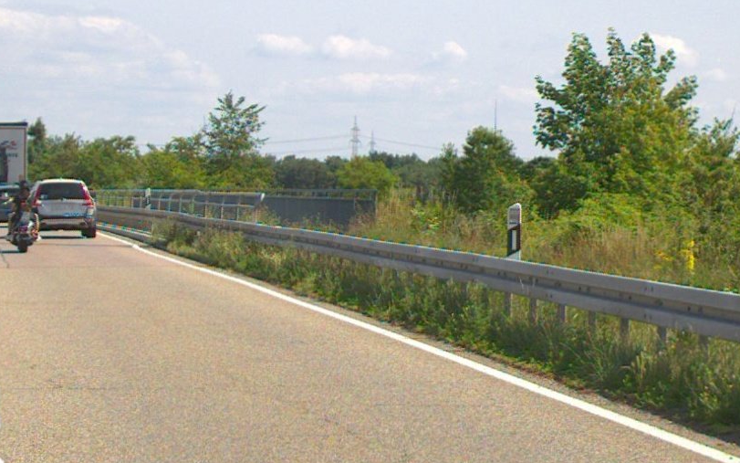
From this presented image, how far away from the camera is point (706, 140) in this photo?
182ft

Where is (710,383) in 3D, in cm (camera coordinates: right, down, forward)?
(217, 96, 1999)

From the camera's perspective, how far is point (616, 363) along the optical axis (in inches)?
892

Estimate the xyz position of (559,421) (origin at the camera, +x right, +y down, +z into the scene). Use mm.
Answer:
(1175, 1172, 19431)

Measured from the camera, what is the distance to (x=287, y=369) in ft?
80.9

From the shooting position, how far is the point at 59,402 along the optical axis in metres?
20.8

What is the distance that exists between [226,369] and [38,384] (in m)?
2.46

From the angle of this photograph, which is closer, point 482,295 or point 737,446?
point 737,446

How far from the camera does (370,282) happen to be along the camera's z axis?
125ft

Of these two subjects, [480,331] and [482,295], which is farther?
[482,295]

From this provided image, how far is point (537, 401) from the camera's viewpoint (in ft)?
68.3

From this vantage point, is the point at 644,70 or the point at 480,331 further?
the point at 644,70

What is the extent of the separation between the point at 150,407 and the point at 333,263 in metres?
23.5

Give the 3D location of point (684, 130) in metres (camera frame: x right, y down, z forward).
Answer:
(5.85, -1.87, 58.17)

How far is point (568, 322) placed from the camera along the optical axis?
2602 centimetres

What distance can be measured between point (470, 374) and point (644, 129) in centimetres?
3386

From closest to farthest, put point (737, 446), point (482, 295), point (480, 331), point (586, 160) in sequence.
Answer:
point (737, 446)
point (480, 331)
point (482, 295)
point (586, 160)

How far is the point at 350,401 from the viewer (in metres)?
20.9

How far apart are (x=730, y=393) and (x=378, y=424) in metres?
2.16

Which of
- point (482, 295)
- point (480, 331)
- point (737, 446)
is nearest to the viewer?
point (737, 446)

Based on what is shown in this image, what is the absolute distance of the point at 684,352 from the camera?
2127 cm

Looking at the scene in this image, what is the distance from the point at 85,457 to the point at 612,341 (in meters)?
7.48

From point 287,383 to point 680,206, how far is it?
24823 mm
